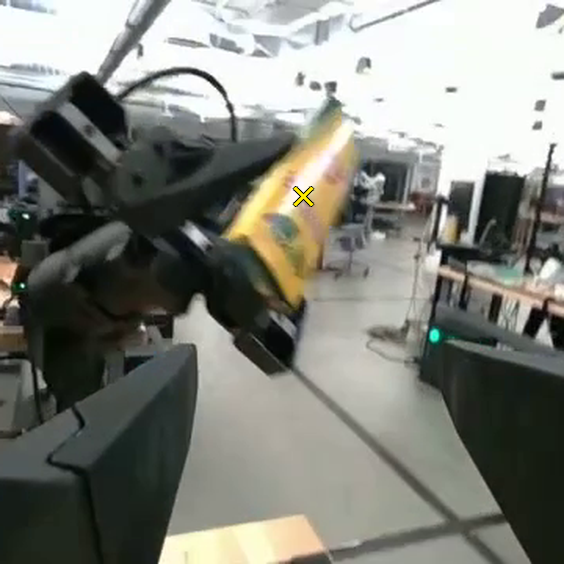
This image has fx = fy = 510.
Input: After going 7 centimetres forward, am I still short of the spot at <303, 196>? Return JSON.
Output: {"result": true}
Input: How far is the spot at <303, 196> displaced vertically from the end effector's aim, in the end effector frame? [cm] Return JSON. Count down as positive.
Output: {"down_cm": -1.7}
